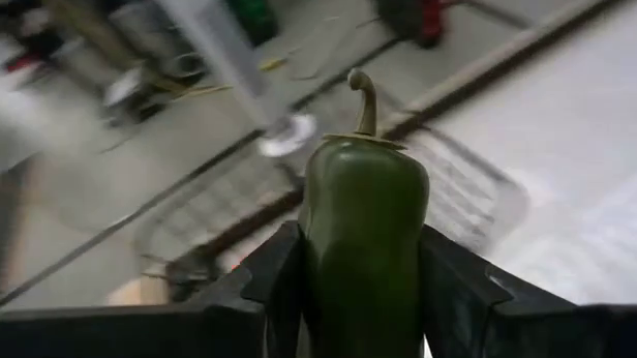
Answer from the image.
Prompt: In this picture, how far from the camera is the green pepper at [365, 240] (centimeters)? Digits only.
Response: 8.1

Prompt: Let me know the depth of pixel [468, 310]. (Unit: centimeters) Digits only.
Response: 6.4

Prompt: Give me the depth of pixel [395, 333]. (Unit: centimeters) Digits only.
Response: 8.0

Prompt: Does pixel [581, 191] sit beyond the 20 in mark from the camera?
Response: No.

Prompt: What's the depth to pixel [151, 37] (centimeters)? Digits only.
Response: 250.7

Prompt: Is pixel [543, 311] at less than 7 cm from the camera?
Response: Yes.

